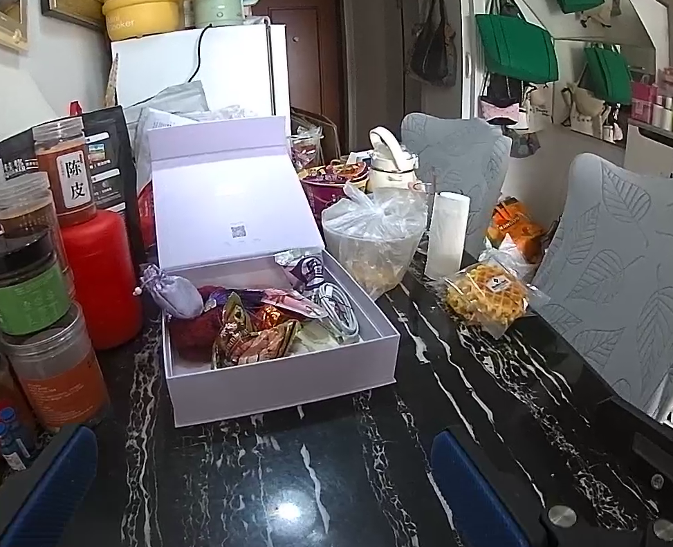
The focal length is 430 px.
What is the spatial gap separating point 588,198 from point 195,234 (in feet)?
2.35

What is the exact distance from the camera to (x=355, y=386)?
16.01 inches

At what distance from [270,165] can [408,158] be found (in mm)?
263

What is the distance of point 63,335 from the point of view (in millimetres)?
296

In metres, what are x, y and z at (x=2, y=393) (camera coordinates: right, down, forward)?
(-0.284, 0.102, 0.271)

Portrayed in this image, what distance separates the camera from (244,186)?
2.026 ft

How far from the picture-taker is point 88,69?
3.162ft

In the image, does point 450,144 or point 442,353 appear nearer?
point 442,353

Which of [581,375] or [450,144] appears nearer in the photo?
[581,375]

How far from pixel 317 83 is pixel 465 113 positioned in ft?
7.46

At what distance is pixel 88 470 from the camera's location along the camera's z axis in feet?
0.30

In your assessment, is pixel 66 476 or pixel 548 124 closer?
pixel 66 476

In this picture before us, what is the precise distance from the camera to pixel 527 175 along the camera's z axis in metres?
2.28

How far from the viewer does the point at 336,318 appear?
1.537 feet

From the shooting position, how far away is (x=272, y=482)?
12.07 inches

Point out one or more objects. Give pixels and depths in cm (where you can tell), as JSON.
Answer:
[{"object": "black marble table", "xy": [297, 528], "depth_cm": 26.9}, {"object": "coiled white cable", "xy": [335, 307]}, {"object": "tied clear plastic bag", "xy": [373, 245]}, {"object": "red canister", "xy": [103, 279], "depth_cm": 41.4}, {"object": "small lavender drawstring pouch", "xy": [171, 292], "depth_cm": 41.2}, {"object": "pale lilac gift box", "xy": [283, 383], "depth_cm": 37.2}]

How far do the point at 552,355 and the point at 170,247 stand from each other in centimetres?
50.8

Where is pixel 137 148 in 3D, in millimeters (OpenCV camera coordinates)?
(-376, -251, 734)
